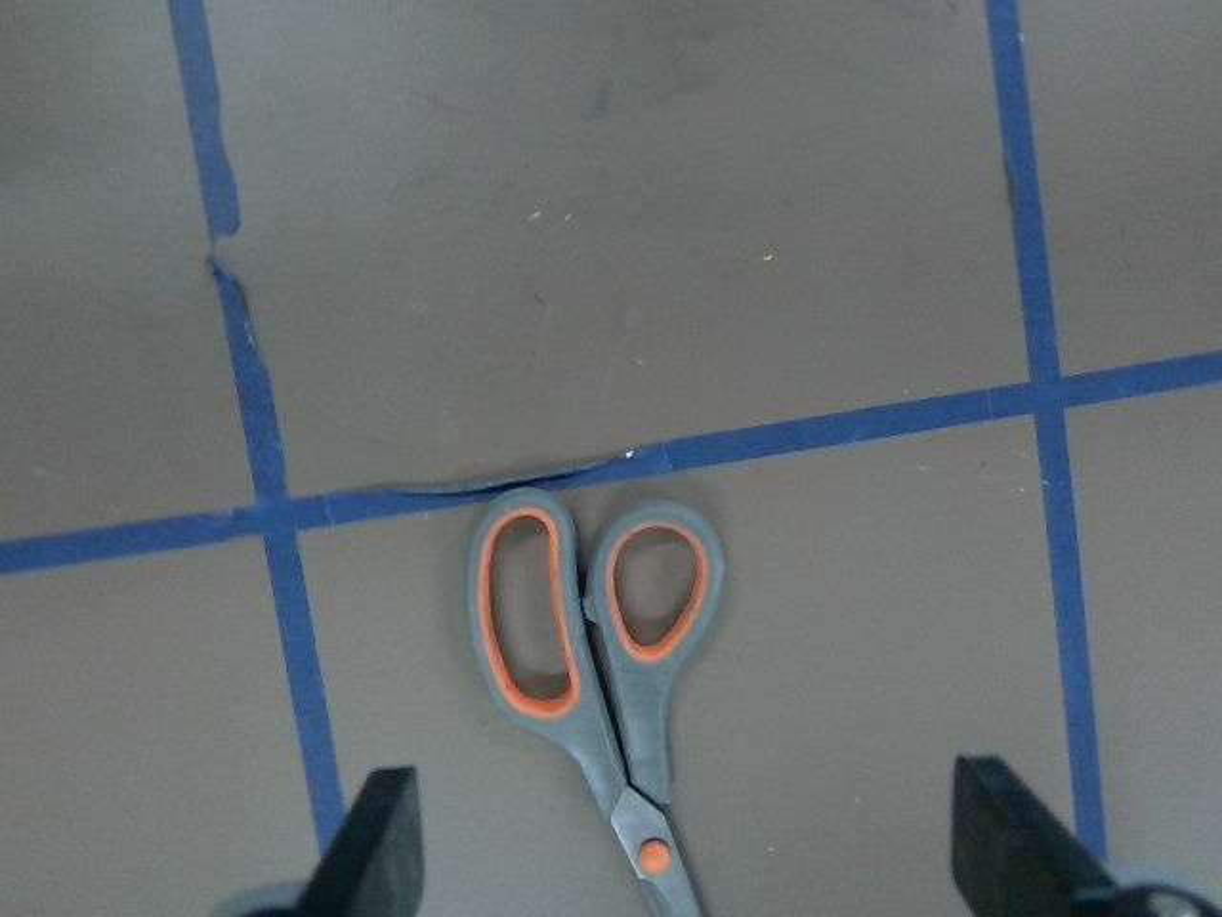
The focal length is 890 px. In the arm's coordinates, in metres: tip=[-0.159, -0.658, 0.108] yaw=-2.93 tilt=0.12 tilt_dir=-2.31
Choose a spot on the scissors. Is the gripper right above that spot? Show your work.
Scissors: pixel (621, 688)
Going straight down, the gripper lands at: (624, 642)
Error right in the image ≈ -0.002 m
Error up in the image ≈ -0.014 m
Image right, in the arm's axes = (cos(yaw), sin(yaw)) = (cos(-2.93), sin(-2.93)) = (-0.978, -0.210)
Image up, in the arm's axes = (-sin(yaw), cos(yaw)) = (0.210, -0.978)
Move = error right × image right + error up × image up = -0.002 × (-0.978, -0.210) + (-0.014) × (0.210, -0.978) = (-0.001, 0.014) m
New position = tip + move = (-0.159, -0.658) + (-0.001, 0.014) = (-0.160, -0.644) m
Distance to move = √((-0.001)² + 0.014²) = 0.014 m
Lined up (within 0.02 m)? 0.014 < 0.02, so yes
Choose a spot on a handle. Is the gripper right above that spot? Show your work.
Handle: pixel (575, 721)
Going straight down, the gripper lands at: (624, 642)
Error right in the image ≈ -0.015 m
Error up in the image ≈ -0.023 m
Image right, in the arm's axes = (cos(yaw), sin(yaw)) = (cos(-2.93), sin(-2.93)) = (-0.978, -0.210)
Image up, in the arm's axes = (-sin(yaw), cos(yaw)) = (0.210, -0.978)
Move = error right × image right + error up × image up = -0.015 × (-0.978, -0.210) + (-0.023) × (0.210, -0.978) = (0.010, 0.026) m
New position = tip + move = (-0.159, -0.658) + (0.010, 0.026) = (-0.149, -0.632) m
Distance to move = √(0.010² + 0.026²) = 0.028 m
Lined up (within 0.02 m)? 0.028 ≥ 0.02, so no
